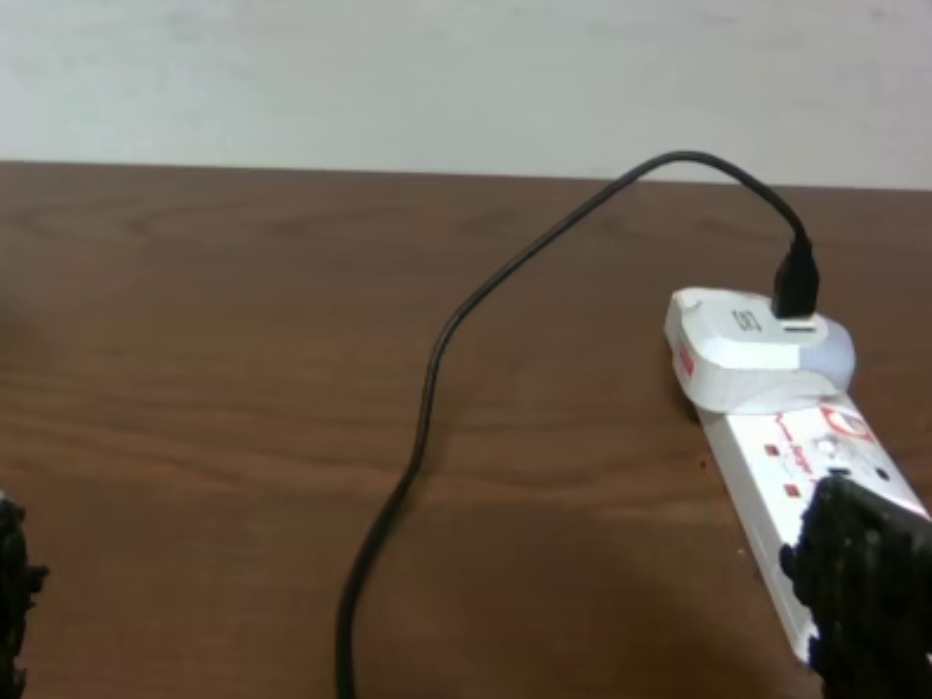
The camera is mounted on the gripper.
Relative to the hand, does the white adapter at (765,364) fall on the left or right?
Right, judging by the image.

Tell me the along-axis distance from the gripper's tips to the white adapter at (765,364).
I'd say 20.3 centimeters.

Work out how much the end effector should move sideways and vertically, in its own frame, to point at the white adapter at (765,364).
You'd move 15.2 centimeters right and 8.9 centimeters down.

